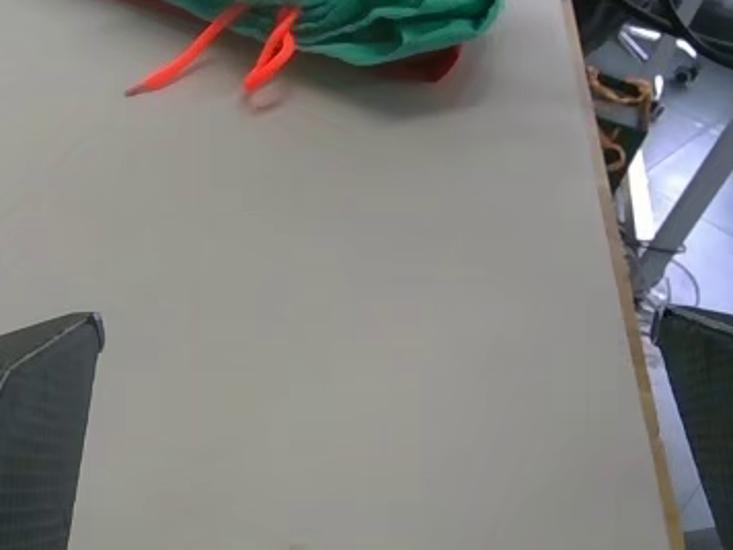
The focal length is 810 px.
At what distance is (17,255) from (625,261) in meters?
0.226

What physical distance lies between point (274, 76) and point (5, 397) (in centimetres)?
31.8

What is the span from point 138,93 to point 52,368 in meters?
0.272

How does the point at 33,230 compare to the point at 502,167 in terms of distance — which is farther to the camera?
the point at 502,167

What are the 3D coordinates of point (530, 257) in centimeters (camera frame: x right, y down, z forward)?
(6.1, -0.7, 31.3)

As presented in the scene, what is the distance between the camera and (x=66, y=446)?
86 mm

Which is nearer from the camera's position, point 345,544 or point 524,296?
point 345,544

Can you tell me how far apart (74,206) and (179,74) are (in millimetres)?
104

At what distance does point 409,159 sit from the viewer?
0.343 meters

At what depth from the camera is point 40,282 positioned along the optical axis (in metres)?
0.241

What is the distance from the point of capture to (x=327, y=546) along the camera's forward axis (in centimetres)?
19.4

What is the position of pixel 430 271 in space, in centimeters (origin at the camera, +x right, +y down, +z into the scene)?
(2.2, -0.1, 29.1)

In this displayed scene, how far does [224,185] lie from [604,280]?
0.485 feet

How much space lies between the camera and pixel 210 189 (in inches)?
11.63

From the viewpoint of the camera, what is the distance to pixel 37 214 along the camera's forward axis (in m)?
0.263

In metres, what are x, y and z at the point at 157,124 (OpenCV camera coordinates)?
(-0.084, -0.061, 0.319)

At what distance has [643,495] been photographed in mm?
236

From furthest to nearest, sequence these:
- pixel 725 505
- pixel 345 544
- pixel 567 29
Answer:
pixel 567 29
pixel 345 544
pixel 725 505

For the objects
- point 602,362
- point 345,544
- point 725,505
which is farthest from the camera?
point 602,362

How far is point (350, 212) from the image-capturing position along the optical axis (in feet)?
1.004

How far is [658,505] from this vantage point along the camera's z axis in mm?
234

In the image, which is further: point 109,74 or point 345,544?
point 109,74

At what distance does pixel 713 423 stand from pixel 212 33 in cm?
32.6
